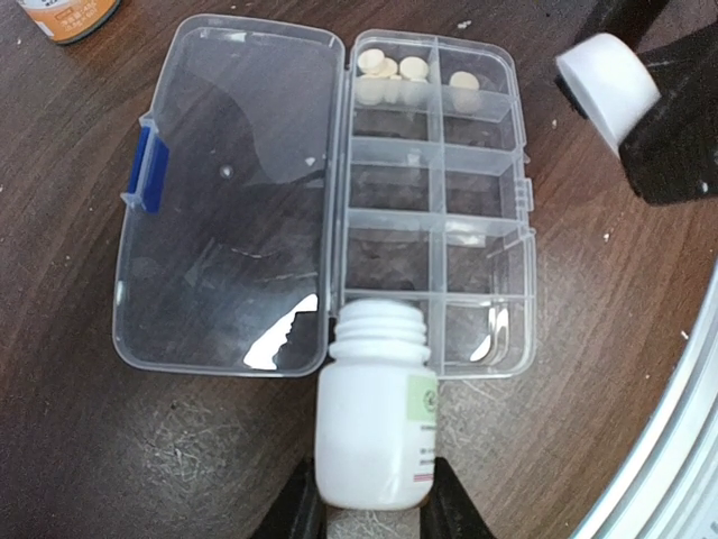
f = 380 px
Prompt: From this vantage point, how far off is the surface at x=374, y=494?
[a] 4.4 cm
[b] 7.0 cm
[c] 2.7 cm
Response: b

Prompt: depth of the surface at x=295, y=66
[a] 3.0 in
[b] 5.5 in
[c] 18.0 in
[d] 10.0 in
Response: b

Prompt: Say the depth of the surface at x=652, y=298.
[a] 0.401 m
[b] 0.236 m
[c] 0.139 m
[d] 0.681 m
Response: c

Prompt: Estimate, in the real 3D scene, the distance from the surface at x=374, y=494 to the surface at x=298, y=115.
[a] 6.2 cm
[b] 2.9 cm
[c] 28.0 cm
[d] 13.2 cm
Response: d

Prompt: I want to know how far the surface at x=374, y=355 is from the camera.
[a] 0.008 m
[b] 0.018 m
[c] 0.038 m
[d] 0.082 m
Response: d

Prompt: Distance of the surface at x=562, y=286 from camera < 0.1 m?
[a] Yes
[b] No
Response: b

